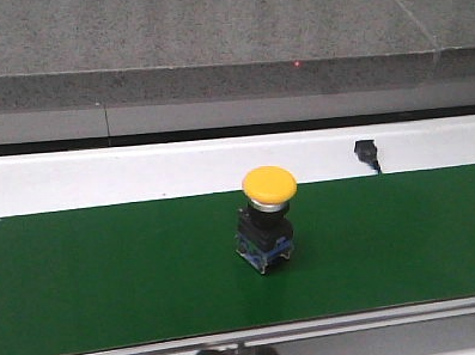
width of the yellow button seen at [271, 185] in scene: 4 centimeters
